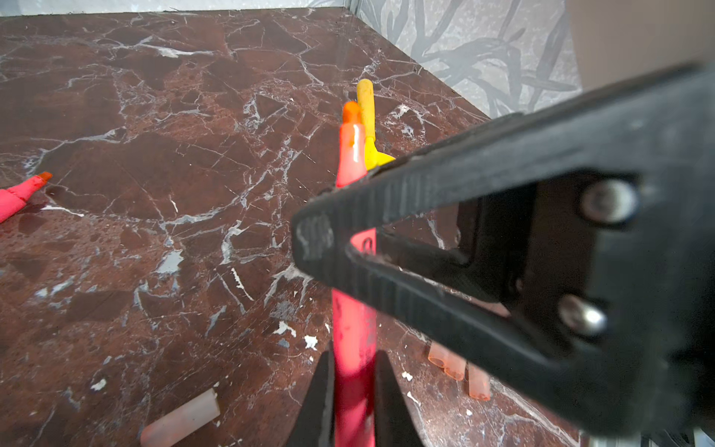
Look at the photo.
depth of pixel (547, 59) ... 18.4 inches
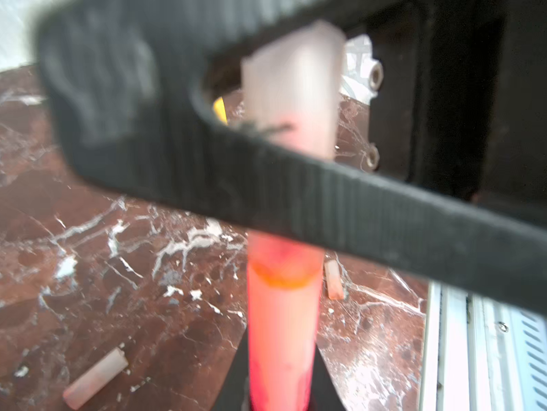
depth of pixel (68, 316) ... 7.9 inches
